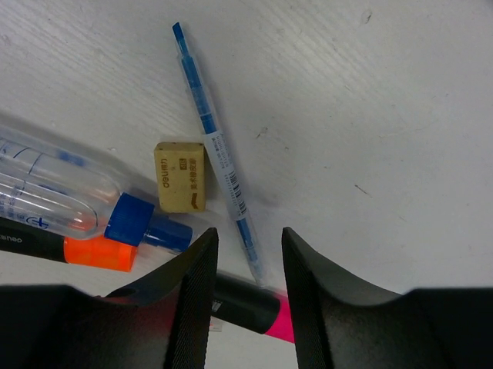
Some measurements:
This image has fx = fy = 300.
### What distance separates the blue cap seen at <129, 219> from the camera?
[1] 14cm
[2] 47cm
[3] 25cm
[1]

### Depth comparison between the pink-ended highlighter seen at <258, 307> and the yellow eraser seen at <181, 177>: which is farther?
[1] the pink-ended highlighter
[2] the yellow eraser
[1]

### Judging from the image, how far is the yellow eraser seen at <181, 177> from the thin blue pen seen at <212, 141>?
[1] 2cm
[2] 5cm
[1]

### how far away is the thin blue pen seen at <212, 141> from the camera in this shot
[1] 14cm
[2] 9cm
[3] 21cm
[1]

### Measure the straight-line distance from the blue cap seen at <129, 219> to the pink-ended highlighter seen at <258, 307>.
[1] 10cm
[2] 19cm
[1]

